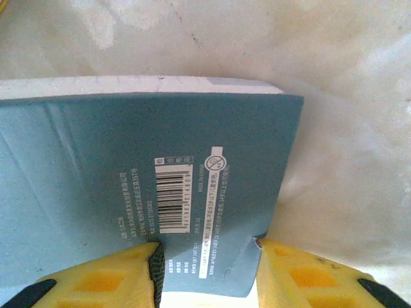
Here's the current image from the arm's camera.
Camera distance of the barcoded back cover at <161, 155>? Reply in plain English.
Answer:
Approximately 6.8 cm.
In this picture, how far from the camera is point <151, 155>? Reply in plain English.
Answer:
About 6.8 cm from the camera.
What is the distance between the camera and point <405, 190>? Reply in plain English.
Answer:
Roughly 6.9 cm from the viewpoint.
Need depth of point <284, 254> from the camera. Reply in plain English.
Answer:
Approximately 7.8 cm.
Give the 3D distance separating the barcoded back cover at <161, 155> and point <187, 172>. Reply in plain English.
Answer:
Estimated: 0.9 cm.
